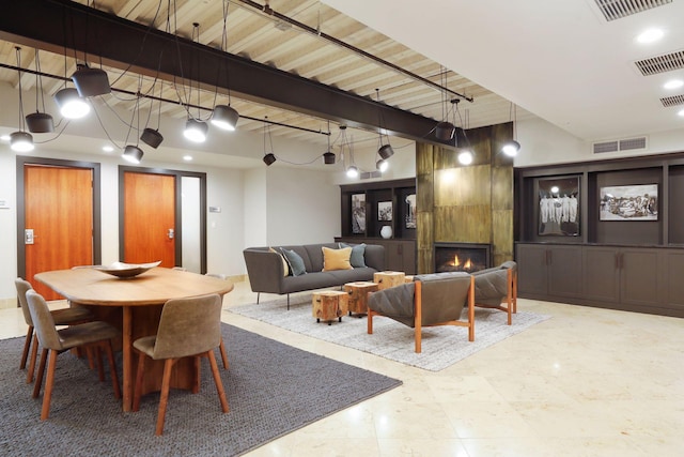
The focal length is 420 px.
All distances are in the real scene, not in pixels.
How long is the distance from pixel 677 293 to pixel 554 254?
157 centimetres

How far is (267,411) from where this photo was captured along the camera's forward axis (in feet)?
9.11

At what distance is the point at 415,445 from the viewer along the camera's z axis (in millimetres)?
2410

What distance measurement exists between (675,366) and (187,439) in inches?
158

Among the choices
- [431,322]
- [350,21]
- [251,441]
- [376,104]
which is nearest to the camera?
[251,441]

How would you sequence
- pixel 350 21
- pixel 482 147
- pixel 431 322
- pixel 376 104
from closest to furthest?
1. pixel 350 21
2. pixel 431 322
3. pixel 376 104
4. pixel 482 147

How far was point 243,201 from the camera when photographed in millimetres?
9156

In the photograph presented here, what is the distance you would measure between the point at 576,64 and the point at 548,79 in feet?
1.18

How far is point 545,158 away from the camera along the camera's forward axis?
6676mm

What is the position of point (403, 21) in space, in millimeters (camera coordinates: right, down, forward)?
(393, -1320, 2699)

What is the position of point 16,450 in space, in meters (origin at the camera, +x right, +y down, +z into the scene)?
(-1.77, 1.21, 2.30)

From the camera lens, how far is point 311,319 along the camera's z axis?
5.36m

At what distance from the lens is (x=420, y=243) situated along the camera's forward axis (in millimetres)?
8203

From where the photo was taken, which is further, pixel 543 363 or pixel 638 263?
pixel 638 263

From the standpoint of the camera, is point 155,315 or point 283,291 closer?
point 155,315

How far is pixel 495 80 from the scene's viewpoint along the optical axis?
3771mm

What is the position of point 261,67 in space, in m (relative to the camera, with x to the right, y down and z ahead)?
(-0.79, -1.57, 4.14)

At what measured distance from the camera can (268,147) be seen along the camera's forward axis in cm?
798

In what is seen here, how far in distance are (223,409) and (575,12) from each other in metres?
3.31

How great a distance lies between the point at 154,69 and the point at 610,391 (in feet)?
14.0

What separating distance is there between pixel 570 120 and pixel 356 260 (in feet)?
12.3

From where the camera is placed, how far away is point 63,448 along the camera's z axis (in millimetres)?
2311

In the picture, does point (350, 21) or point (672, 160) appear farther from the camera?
point (672, 160)
